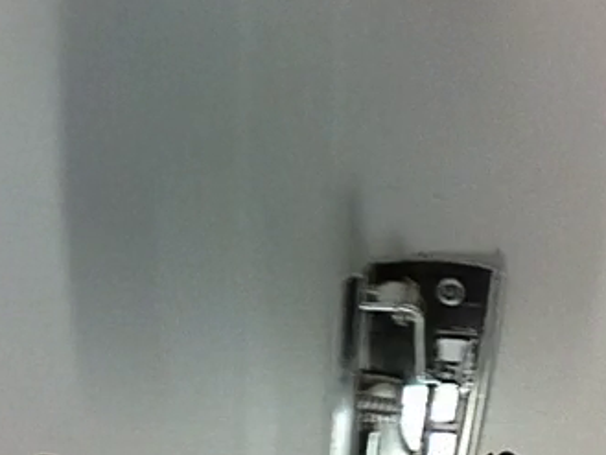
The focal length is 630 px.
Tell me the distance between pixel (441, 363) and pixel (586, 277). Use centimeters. approx. 4.1 centimeters
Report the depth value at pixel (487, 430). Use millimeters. approx. 152 millimeters
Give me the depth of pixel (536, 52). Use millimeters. approx. 133 millimeters
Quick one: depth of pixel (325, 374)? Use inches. approx. 6.1 inches
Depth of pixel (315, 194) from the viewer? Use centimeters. approx. 14.6 centimeters
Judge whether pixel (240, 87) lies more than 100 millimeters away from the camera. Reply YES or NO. YES
